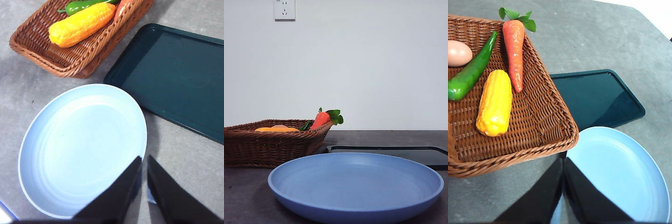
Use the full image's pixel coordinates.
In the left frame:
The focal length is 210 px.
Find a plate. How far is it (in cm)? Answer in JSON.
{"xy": [83, 149], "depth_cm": 32.2}
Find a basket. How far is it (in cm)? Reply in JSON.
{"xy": [60, 58], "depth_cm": 40.7}
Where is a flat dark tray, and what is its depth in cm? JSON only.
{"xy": [205, 84], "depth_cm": 31.7}
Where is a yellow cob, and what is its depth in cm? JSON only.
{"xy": [81, 24], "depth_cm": 38.9}
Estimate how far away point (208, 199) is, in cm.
25.3
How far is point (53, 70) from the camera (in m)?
0.324
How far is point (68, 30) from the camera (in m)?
0.382
